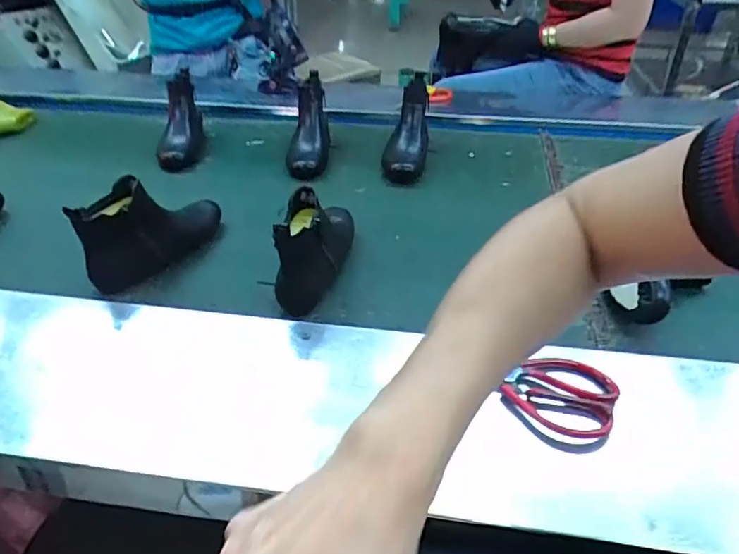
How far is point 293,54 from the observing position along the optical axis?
4.377ft

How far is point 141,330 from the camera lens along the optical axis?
0.676 m

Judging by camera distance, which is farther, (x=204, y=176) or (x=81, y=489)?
(x=204, y=176)

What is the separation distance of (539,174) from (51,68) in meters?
1.660

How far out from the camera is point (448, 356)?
26.6 centimetres

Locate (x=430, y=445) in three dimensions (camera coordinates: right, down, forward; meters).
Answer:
(0.027, 0.074, 0.237)

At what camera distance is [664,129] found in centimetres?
126.2

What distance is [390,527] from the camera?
22.0cm

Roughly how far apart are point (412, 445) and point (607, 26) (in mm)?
1308

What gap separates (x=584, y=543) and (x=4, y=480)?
0.565 meters

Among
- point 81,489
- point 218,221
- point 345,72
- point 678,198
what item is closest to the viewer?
point 678,198

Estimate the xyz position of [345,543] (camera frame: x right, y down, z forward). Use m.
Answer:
(-0.009, 0.105, 0.214)

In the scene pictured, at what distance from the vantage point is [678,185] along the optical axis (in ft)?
0.972

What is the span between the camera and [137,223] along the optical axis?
0.749 meters

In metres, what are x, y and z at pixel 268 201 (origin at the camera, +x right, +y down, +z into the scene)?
(-0.184, -0.138, 0.988)

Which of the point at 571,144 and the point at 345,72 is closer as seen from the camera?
the point at 571,144

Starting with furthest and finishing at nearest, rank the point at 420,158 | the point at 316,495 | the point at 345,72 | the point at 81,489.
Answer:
the point at 345,72 > the point at 420,158 > the point at 81,489 > the point at 316,495

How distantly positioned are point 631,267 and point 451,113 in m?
1.048

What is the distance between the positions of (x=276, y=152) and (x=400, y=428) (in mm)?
1130

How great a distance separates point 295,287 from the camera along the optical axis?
0.691m

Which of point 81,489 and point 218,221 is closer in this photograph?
point 81,489

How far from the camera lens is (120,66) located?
175.8 centimetres

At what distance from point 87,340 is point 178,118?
60.5 cm
